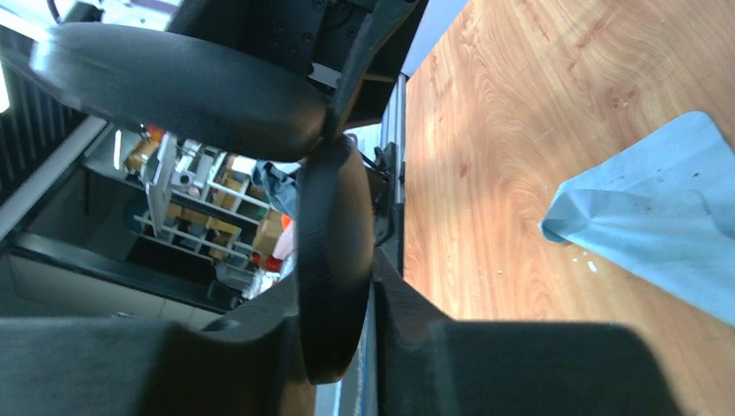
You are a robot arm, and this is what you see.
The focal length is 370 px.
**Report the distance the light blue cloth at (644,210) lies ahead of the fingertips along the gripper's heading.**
5.2 cm

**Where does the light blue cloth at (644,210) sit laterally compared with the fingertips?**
right: 16.4 cm

